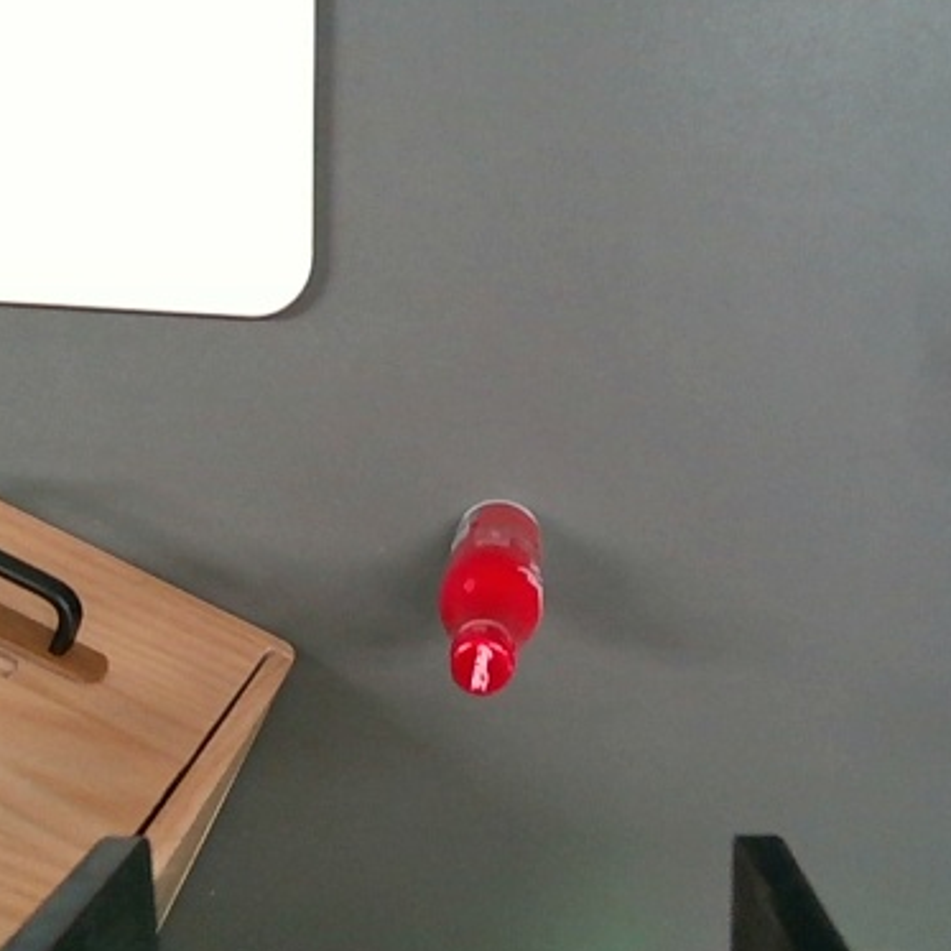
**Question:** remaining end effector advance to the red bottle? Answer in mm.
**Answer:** Roughly 304mm.

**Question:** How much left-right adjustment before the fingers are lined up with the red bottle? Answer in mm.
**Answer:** Right: 6mm.

